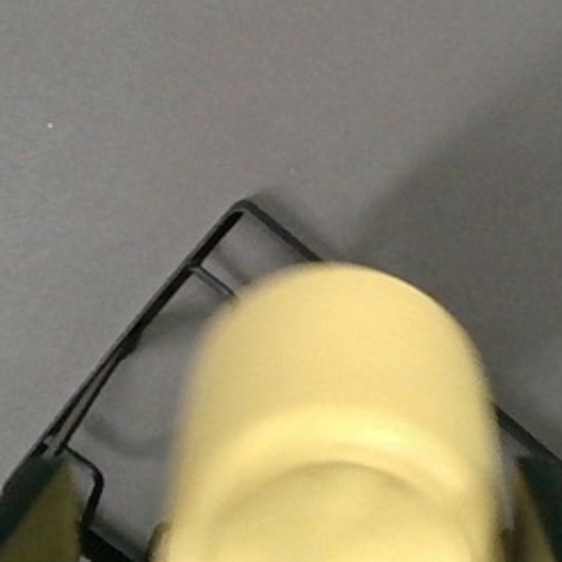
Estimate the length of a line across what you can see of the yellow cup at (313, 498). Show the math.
Actual size ≈ 5.5 cm
Edge pixels: (171, 498), (499, 498)
Apparent size = 499 - 171 = 328 px
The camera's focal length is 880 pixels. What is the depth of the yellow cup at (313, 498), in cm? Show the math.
Distance from the camera = focal length × actual size / apparent size = 880 × 5.5 / 328 = 14.8 cm
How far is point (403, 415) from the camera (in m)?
0.145
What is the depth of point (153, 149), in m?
0.287
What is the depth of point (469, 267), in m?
0.294
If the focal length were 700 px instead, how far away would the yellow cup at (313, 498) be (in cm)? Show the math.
Distance from the camera = focal length × actual size / apparent size = 700 × 5.5 / 328 = 11.7 cm
